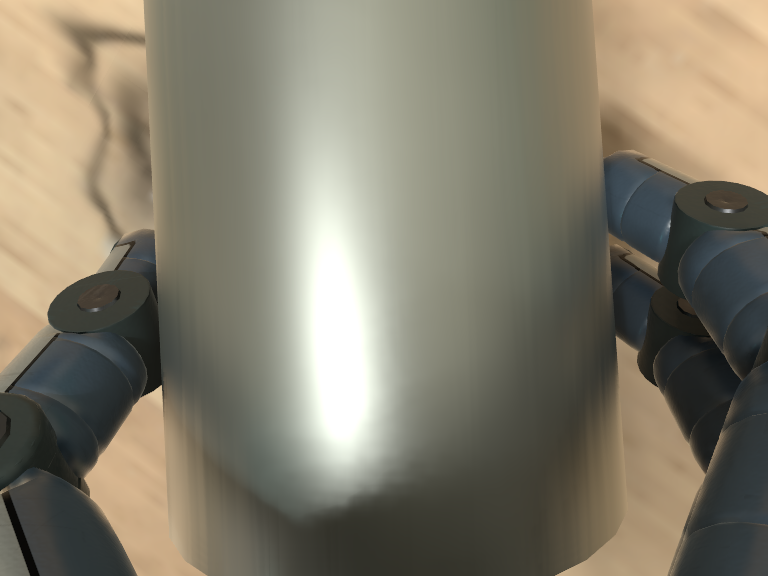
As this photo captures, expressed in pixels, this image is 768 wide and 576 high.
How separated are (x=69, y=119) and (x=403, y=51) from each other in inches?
5.38

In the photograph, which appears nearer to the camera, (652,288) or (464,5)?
(464,5)

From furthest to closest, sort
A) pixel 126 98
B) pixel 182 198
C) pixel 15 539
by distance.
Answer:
pixel 126 98
pixel 182 198
pixel 15 539

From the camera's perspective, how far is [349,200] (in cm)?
7.5

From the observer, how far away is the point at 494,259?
7.8cm

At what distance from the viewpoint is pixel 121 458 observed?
191 mm

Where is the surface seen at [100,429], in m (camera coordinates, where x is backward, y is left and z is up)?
(-0.088, 0.039, -0.019)

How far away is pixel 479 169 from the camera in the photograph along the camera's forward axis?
0.253ft

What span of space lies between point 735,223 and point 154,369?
0.09 meters

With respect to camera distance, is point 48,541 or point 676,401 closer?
point 48,541

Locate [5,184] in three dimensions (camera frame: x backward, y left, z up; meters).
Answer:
(-0.183, 0.108, 0.030)

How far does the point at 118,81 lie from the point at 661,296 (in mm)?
146

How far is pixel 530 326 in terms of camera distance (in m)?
0.08

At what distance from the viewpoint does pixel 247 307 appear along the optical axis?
0.262 feet

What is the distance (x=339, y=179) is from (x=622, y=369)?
116 mm

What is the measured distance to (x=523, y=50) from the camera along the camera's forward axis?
0.08m

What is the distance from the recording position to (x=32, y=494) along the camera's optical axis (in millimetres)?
70

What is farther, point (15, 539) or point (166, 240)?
point (166, 240)

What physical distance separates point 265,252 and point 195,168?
1.6 cm

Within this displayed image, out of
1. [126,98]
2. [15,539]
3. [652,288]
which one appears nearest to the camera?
[15,539]

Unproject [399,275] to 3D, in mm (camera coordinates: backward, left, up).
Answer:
(-76, -2, 1)

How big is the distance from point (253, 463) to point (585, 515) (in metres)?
0.04

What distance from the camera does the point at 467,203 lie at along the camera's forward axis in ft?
0.25
